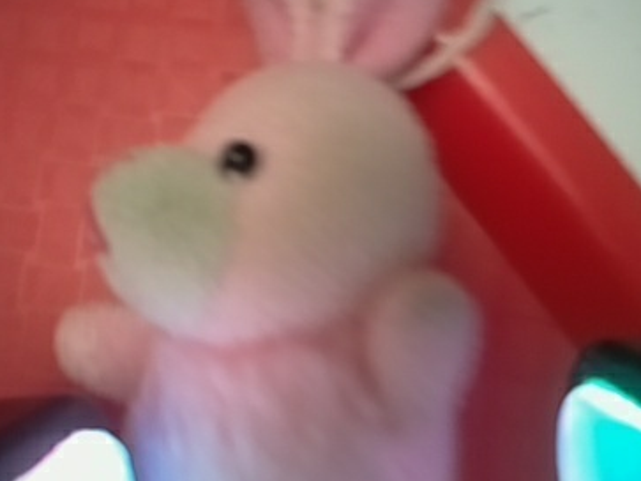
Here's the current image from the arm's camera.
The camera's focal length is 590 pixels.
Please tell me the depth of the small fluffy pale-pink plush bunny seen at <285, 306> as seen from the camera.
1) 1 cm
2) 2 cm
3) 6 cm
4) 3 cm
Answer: 3
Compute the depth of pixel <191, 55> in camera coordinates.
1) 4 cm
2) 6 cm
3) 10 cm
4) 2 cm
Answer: 3
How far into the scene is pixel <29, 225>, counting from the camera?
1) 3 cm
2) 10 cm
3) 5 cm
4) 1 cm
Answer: 2
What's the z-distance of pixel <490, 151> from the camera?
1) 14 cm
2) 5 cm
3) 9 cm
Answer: 3
